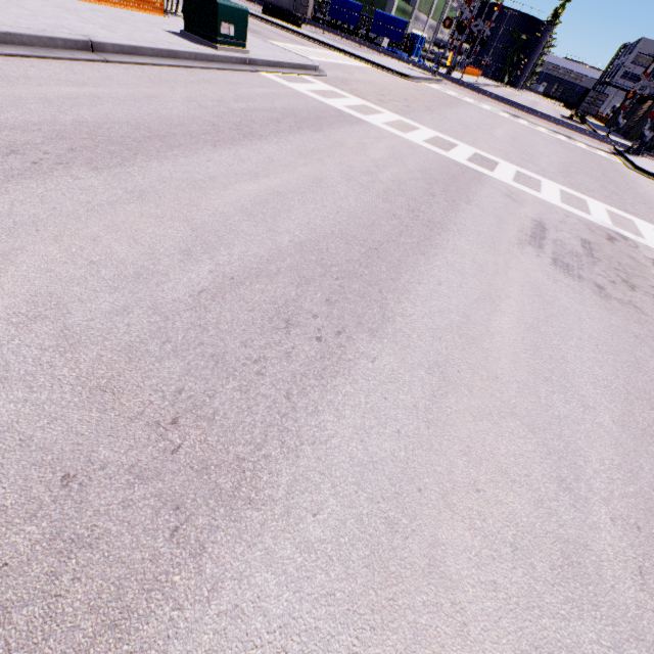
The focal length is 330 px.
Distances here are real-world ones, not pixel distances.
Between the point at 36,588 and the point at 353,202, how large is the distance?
5109mm

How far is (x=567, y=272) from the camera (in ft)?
17.9

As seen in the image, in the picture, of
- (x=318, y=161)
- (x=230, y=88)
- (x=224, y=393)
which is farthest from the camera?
(x=230, y=88)

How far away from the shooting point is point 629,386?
3.58 meters

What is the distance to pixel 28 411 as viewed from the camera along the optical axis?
1.85m

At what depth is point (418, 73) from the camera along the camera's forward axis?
87.6 ft

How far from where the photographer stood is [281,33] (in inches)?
884

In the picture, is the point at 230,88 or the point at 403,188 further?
the point at 230,88

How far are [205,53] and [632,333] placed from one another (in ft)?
38.5

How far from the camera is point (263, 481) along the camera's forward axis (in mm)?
1911

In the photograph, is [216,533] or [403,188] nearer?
[216,533]

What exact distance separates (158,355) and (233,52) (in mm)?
12087

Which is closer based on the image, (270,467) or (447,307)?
(270,467)

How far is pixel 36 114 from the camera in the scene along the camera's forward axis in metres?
4.41

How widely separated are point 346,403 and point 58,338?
203cm

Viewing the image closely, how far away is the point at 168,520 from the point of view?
5.45 feet

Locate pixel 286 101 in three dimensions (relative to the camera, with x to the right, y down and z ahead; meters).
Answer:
(-1.08, -6.02, 8.73)

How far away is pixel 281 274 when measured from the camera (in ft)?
11.0

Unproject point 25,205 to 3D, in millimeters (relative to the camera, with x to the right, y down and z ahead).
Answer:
(-2824, -1133, 3059)

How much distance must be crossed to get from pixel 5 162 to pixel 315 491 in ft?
14.9

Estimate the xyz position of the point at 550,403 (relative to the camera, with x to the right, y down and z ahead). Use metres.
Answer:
(2.08, 0.71, 3.05)

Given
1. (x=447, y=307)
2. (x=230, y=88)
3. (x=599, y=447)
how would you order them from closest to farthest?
(x=599, y=447) → (x=447, y=307) → (x=230, y=88)

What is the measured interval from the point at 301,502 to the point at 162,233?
9.38ft
